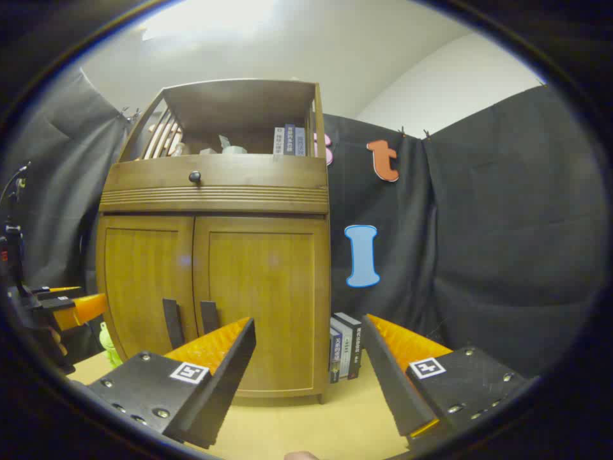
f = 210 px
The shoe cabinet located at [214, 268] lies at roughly 14.2 in from the camera.
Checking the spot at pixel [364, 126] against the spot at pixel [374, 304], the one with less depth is the spot at pixel [374, 304].
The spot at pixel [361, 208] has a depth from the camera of 35.6 in.
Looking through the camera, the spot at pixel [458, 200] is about 33.1 in away.
